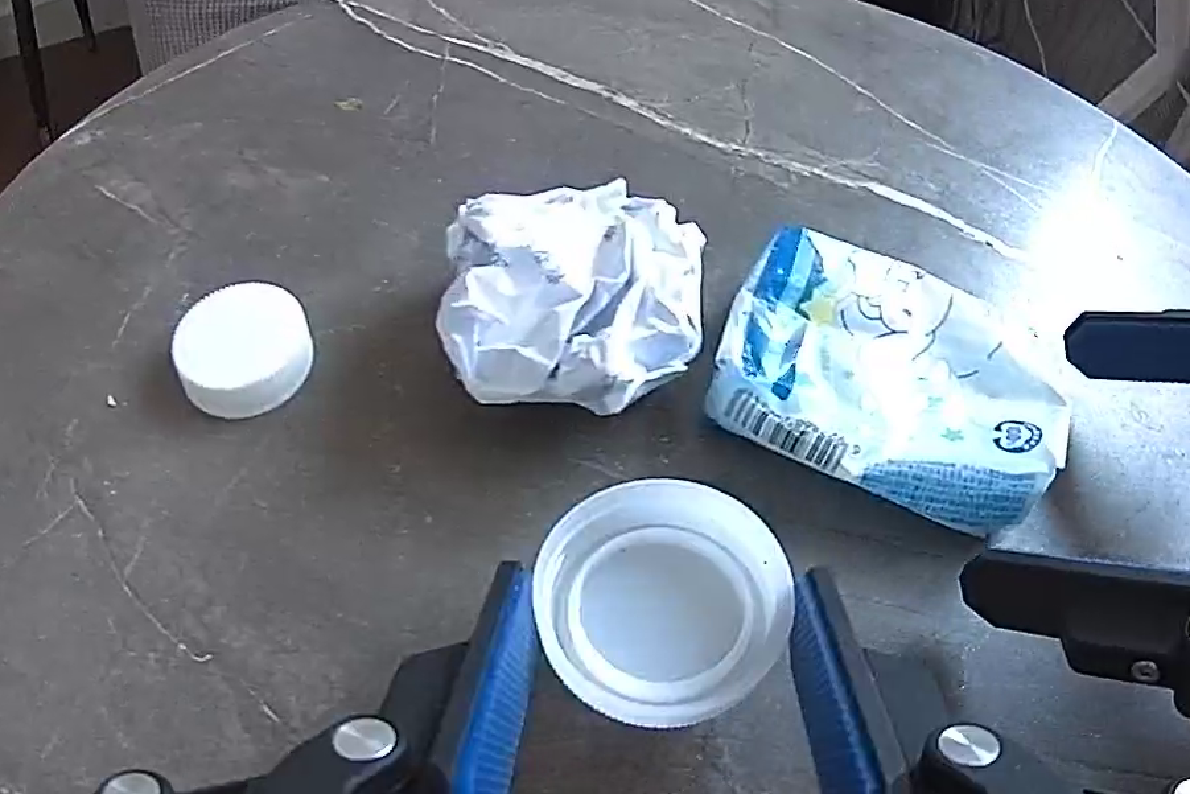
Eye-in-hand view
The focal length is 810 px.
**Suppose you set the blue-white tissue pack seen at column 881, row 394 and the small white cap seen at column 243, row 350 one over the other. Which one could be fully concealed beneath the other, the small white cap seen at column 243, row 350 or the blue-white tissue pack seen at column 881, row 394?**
the small white cap

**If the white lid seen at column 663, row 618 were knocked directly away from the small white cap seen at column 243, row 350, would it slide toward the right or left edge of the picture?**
right

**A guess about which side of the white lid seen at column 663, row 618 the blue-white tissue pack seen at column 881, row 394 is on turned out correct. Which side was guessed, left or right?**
right

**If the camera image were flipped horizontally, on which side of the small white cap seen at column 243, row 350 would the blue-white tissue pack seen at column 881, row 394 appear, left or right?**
left

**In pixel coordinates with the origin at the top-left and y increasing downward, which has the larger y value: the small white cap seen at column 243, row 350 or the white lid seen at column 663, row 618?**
the white lid

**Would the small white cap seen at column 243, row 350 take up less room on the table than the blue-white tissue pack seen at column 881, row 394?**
yes

